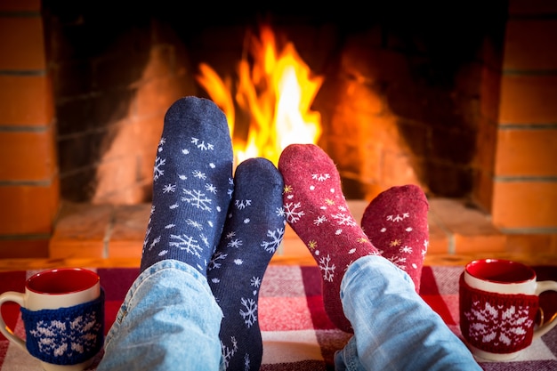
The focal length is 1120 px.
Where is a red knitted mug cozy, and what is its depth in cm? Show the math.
Location: (496, 318)
Endpoints: (459, 305), (533, 331)
Size in the image = sqrt((533 - 459)^2 + (331 - 305)^2) = 78 px
True size ≈ 8.5 cm
Distance from the camera = focal length * true size / size in the image = 1120 * 8.5 / 78 = 122.1 cm
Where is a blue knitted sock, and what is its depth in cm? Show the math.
Location: (190, 184)
Endpoints: (178, 259), (203, 99)
Size in the image = sqrt((203 - 178)^2 + (259 - 99)^2) = 162 px
True size ≈ 19.5 cm
Distance from the camera = focal length * true size / size in the image = 1120 * 19.5 / 162 = 134.8 cm
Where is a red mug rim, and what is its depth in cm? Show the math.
Location: (500, 270)
Endpoints: (464, 268), (535, 274)
Size in the image = sqrt((535 - 464)^2 + (274 - 268)^2) = 71 px
True size ≈ 8.0 cm
Distance from the camera = focal length * true size / size in the image = 1120 * 8.0 / 71 = 126.2 cm
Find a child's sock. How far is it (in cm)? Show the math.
Location: (321, 219)
Endpoints: (300, 144), (351, 331)
Size in the image = sqrt((351 - 300)^2 + (331 - 144)^2) = 194 px
True size ≈ 23.1 cm
Distance from the camera = focal length * true size / size in the image = 1120 * 23.1 / 194 = 133.4 cm
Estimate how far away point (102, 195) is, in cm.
183.7
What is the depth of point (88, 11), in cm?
172.4
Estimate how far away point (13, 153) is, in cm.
161.4
